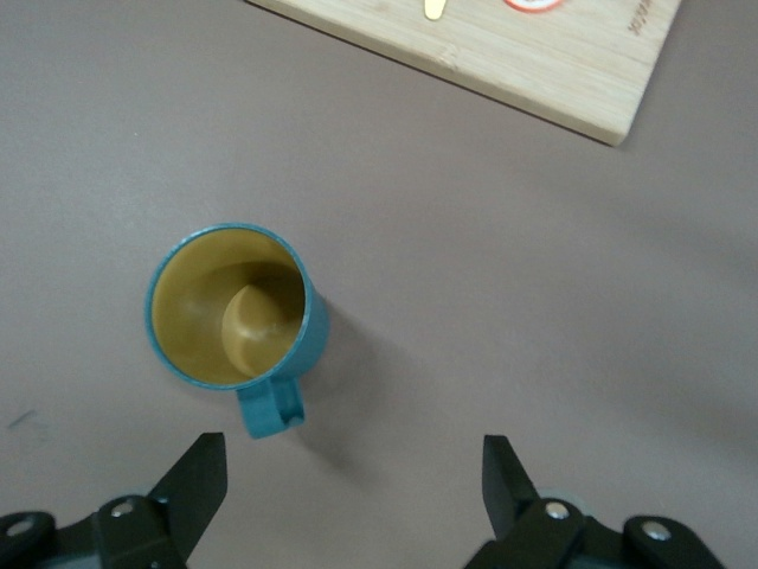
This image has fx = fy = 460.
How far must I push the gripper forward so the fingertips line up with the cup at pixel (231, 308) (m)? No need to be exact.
about 0.16 meters

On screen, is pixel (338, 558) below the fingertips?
yes

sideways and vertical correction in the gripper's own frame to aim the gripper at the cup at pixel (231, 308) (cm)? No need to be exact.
9 centimeters left, then 4 centimeters up

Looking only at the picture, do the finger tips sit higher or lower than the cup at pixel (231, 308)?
lower

